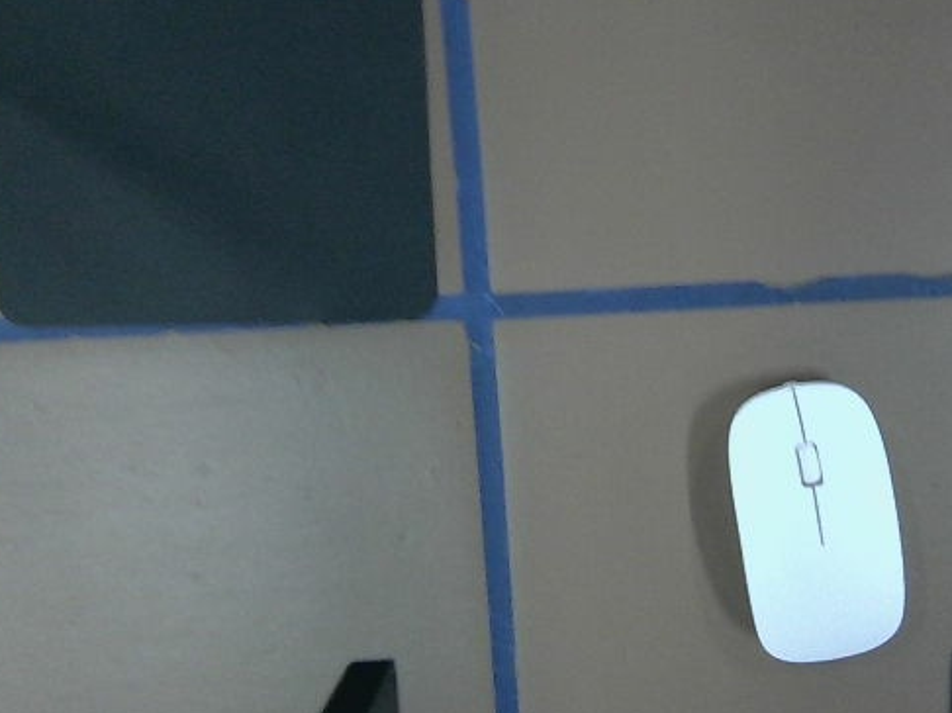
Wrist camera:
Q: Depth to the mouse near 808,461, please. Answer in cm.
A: 32.4 cm
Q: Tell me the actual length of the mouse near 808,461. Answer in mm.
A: 108 mm
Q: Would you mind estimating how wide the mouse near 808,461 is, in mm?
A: 57 mm
